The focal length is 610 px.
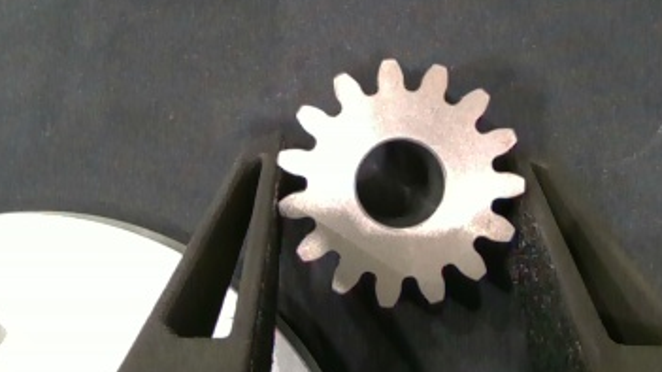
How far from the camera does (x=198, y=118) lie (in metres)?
0.129

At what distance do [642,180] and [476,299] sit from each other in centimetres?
4.3

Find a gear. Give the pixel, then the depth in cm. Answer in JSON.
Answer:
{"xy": [400, 186], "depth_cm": 12.7}

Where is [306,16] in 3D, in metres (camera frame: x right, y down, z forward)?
(-0.005, -0.035, 0.126)

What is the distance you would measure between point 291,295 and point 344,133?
3.9 centimetres

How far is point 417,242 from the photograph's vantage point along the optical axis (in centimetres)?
11.0

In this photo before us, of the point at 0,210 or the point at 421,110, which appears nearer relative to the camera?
the point at 421,110

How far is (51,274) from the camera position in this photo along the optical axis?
0.122 metres

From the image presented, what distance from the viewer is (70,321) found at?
122 mm

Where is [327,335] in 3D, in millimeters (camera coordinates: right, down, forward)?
(-1, 32, 130)

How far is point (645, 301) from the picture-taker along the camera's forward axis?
0.084 meters

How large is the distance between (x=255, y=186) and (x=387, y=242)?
0.086ft

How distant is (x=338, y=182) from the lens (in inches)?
4.37

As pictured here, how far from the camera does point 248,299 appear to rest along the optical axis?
84mm

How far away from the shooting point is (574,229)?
0.328ft

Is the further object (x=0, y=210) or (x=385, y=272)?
(x=0, y=210)

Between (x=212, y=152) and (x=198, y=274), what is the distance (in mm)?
43

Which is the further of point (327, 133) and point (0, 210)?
point (0, 210)
